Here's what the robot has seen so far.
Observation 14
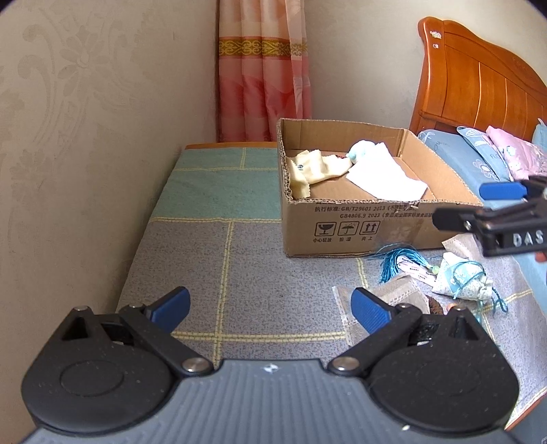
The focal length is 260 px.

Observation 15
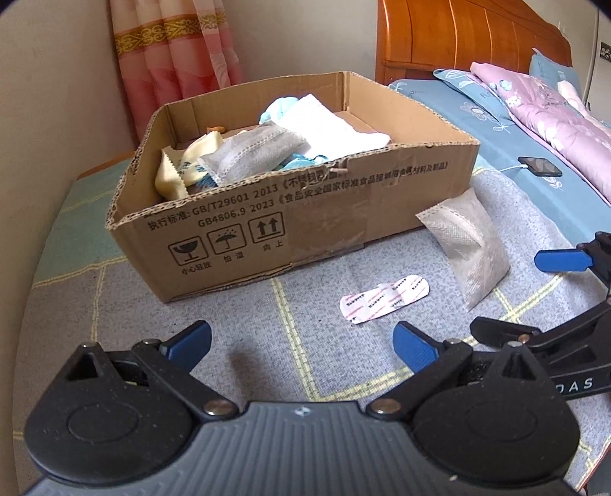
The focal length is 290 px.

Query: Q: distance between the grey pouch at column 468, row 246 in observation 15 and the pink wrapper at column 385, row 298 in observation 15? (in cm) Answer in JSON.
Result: {"answer_cm": 6.8}
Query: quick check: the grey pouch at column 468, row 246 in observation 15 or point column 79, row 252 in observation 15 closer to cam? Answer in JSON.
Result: {"answer": "grey pouch at column 468, row 246 in observation 15"}
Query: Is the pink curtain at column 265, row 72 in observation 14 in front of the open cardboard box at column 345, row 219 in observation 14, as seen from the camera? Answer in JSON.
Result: {"answer": false}
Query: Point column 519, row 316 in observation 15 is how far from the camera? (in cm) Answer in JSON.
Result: {"answer_cm": 16.1}
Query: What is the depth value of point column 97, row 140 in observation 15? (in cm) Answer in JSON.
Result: {"answer_cm": 42.4}
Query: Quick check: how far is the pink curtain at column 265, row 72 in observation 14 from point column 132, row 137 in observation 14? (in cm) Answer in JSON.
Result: {"answer_cm": 59.2}
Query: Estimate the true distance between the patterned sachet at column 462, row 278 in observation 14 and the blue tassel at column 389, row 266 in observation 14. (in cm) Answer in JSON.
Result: {"answer_cm": 8.8}
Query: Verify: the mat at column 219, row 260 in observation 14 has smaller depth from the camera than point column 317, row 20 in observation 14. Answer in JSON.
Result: {"answer": true}
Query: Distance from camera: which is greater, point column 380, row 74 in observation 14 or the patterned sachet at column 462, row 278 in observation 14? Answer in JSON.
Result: {"answer": "point column 380, row 74 in observation 14"}
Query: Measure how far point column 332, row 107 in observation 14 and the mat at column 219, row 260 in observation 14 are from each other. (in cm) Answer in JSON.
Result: {"answer_cm": 114.6}
